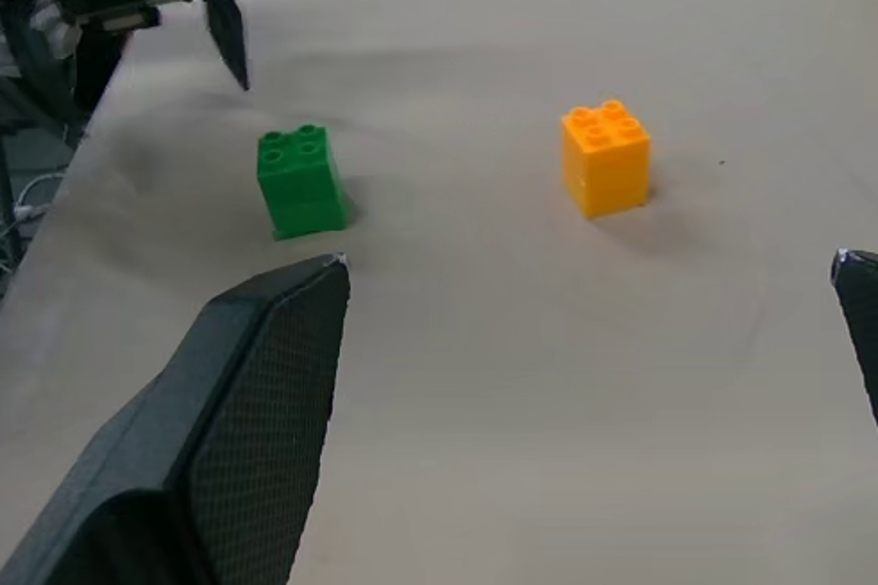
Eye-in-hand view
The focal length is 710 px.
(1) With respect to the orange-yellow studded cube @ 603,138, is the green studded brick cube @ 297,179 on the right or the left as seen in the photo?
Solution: left
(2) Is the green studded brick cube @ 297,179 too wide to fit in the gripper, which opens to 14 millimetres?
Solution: yes
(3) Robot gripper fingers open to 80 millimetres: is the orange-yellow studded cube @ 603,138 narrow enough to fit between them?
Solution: yes
